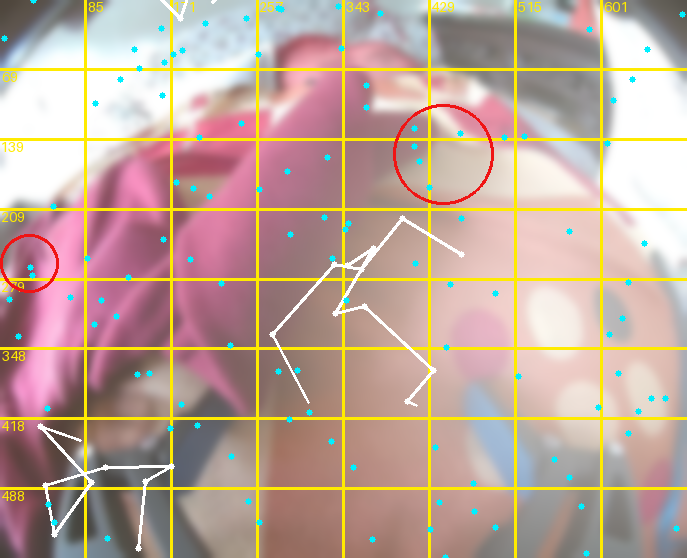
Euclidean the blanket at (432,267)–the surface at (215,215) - 9.4 cm.
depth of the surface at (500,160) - 17.7 cm.
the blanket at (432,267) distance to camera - 12.1 cm.
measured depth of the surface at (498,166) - 17.1 cm.
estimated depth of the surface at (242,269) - 7.6 cm.
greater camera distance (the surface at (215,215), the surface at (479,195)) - The surface at (479,195).
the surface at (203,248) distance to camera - 7.7 cm.
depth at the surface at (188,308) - 7.0 cm.
